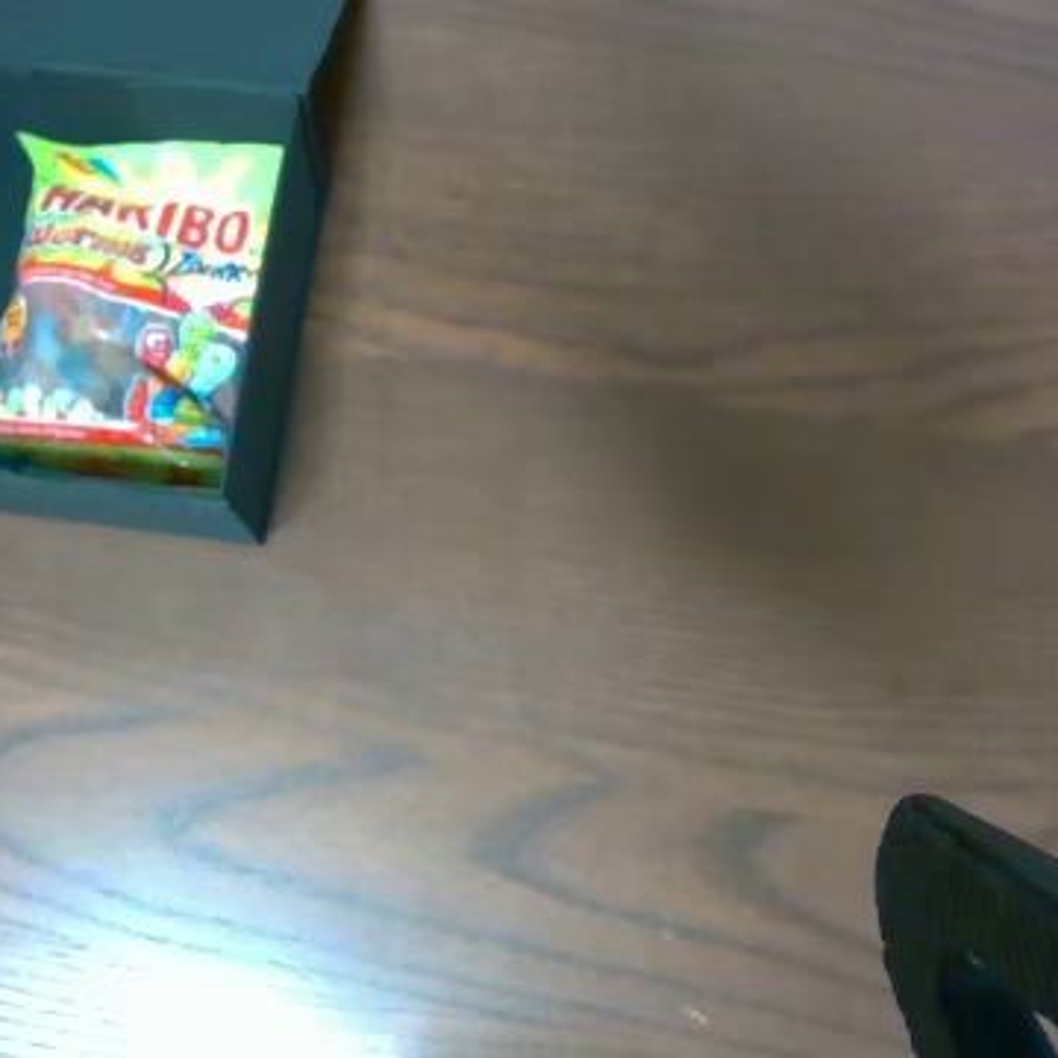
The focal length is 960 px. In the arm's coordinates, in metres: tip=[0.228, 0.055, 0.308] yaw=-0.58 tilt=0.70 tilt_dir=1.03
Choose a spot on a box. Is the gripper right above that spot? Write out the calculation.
Box: pixel (86, 72)
Going straight down, the gripper lands at: (427, 814)
Gap right in the image ≈ -0.142 m
Gap up in the image ≈ 0.301 m
Image right, in the arm's axes = (cos(yaw), sin(yaw)) = (cos(-0.58), sin(-0.58)) = (0.836, -0.548)
Image up, in the arm's axes = (-sin(yaw), cos(yaw)) = (0.548, 0.836)
Move = gap right * image right + gap up * image up = -0.142 * (0.836, -0.548) + 0.301 * (0.548, 0.836) = (0.046, 0.329) m
New position = tip + move = (0.228, 0.055) + (0.046, 0.329) = (0.274, 0.384) m
Distance to move = sqrt(0.046^2 + 0.329^2) = 0.332 m
Lined up (within 0.02 m)? 0.332 >= 0.02, so no
